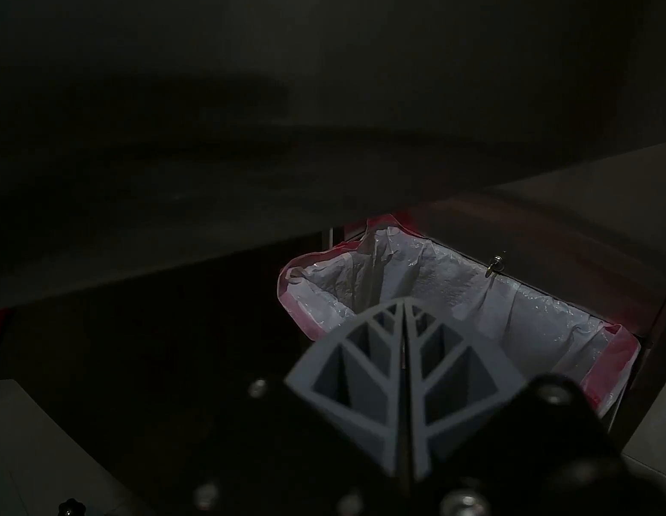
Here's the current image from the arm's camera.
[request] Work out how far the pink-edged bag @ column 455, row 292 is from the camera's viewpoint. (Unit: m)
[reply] The pink-edged bag @ column 455, row 292 sits about 0.572 metres away.
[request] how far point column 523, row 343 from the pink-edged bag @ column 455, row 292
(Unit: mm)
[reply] Estimated: 113 millimetres.
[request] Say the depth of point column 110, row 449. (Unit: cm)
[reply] I'd say 52.6 centimetres.
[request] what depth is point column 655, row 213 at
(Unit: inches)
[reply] About 14.2 inches.
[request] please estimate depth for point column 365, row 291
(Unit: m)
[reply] 0.610 metres from the camera.
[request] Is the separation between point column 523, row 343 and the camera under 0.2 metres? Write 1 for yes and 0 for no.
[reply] 0
